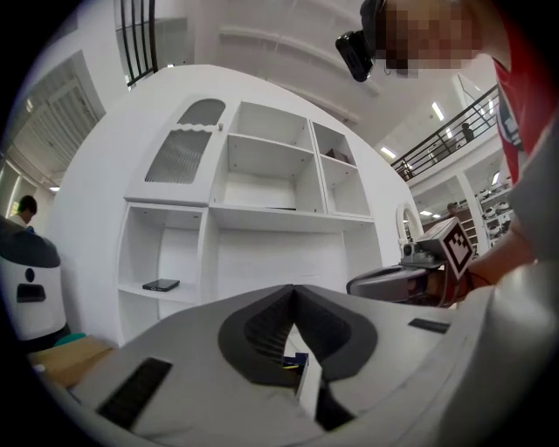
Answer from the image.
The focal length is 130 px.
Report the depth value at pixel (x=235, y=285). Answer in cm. 50.6
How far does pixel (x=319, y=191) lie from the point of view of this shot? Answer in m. 0.505
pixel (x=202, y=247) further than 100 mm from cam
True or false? true
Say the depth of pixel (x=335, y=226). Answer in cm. 58.6
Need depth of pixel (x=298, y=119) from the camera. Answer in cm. 64.1
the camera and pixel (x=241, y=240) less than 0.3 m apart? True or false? false
